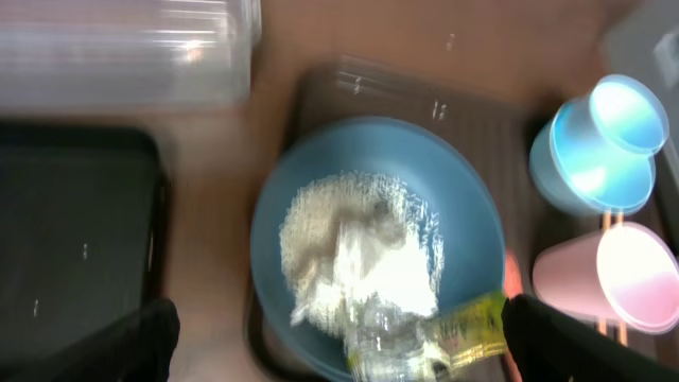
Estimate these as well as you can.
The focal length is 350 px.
Input: Suppose someone nudged the cup farther from the gripper. In the camera's view, would it shift left or right?
Output: Right
Input: To measure how far the cup is from the gripper, holding the tape's zero end at the gripper, which way would the tape run as seen from the camera, right or left?
Output: Right
